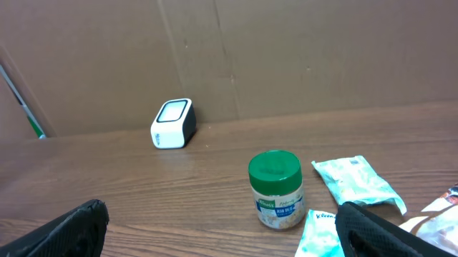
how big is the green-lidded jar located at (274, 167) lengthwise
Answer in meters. Roughly 0.101m
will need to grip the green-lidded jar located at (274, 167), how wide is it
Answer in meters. Roughly 0.059m
